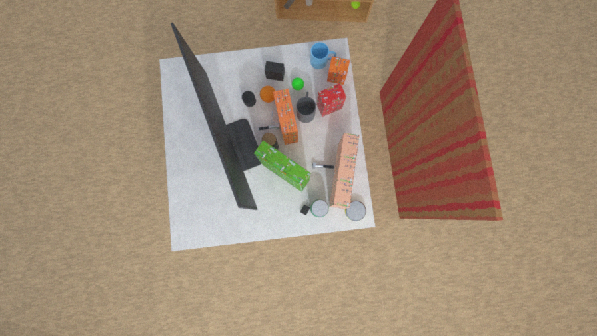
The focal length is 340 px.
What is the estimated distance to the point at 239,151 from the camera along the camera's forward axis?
57.43 inches

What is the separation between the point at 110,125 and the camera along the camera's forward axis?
7.661 feet

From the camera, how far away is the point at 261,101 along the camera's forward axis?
4.921 ft

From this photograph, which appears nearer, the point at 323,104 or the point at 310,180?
the point at 323,104

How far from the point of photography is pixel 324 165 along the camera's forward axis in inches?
56.81

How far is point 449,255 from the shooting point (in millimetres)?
2191

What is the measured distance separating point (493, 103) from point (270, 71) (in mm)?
1718

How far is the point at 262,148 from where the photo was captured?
3.849ft

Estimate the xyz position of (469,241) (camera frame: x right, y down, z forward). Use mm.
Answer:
(1111, 474, 2203)

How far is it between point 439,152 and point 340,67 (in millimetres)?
575

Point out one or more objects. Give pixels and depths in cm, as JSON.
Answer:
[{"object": "cylinder", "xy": [248, 99], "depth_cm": 144.9}, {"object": "ball", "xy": [298, 83], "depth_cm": 145.3}, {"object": "box", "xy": [274, 71], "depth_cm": 142.9}]

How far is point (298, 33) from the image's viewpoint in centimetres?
241.8

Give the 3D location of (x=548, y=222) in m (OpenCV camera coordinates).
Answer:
(1.631, 0.355, 2.215)

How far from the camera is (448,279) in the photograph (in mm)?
2170

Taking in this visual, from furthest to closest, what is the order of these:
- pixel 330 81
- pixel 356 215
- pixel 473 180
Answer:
pixel 330 81 → pixel 356 215 → pixel 473 180

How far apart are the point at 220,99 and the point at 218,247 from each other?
3.599ft

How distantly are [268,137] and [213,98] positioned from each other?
25.2 centimetres

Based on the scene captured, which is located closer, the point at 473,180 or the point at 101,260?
the point at 473,180
